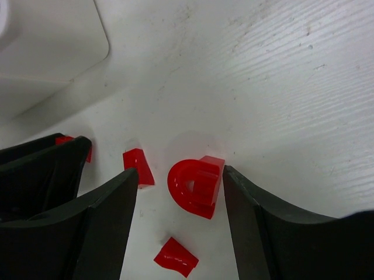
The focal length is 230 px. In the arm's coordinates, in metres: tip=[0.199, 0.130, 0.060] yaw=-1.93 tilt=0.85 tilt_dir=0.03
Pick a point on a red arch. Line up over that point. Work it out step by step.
Red arch: at (193, 187)
Where the gripper would land: (196, 163)
Offset right in the picture ≈ -0.006 m
Offset up in the picture ≈ -0.021 m
Picture right, in the arm's axes = (cos(yaw), sin(yaw)) = (cos(-1.93), sin(-1.93)) = (-0.352, -0.936)
Picture up, in the arm's axes = (-sin(yaw), cos(yaw)) = (0.936, -0.352)
Move = offset right * picture right + offset up * picture up = -0.006 * (-0.352, -0.936) + (-0.021) * (0.936, -0.352) = (-0.018, 0.013) m
Target = tip + move = (0.199, 0.130) + (-0.018, 0.013) = (0.181, 0.143) m
Length of the move = sqrt((-0.018)^2 + 0.013^2) = 0.022 m
Lined up before the move (within 0.02 m)? 0.022 >= 0.02, so no
